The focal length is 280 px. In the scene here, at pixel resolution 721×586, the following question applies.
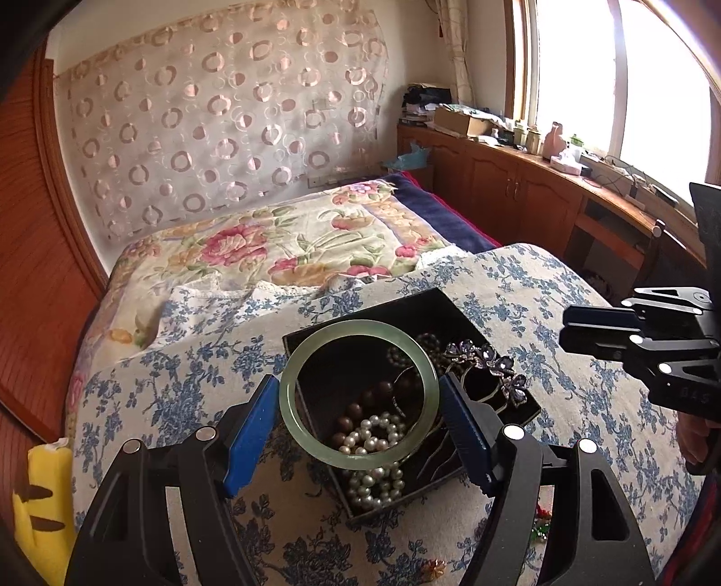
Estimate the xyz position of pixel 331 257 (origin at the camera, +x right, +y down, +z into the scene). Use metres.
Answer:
(-0.090, -0.153, 0.854)

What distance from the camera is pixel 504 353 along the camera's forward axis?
0.775ft

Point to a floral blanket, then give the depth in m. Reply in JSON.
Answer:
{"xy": [271, 244], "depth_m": 0.952}

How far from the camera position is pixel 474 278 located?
1.038ft

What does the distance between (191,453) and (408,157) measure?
186.6 cm

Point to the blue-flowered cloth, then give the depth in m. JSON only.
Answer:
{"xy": [563, 271], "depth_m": 0.328}

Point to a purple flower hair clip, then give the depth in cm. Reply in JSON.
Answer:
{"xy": [491, 361], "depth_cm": 15.8}

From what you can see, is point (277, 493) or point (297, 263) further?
point (297, 263)

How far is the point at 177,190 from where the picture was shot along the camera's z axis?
1.47m

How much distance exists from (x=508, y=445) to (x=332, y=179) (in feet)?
6.97

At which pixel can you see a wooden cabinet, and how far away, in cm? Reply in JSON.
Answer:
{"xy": [518, 185], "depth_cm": 115.6}

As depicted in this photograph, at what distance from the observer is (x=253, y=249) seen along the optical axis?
3.039ft

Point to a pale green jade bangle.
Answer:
(358,326)

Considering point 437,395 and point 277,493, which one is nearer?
point 437,395

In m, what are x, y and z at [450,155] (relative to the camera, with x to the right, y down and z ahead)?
(0.573, -0.959, 1.507)

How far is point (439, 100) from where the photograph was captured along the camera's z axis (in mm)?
1549

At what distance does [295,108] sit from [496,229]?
4.961ft

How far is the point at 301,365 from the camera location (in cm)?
12.2

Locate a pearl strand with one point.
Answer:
[374,433]

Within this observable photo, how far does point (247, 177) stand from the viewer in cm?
166.7

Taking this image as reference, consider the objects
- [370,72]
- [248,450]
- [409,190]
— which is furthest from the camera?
[370,72]

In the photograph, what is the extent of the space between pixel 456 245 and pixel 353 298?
726 millimetres

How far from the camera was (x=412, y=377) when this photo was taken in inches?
8.17
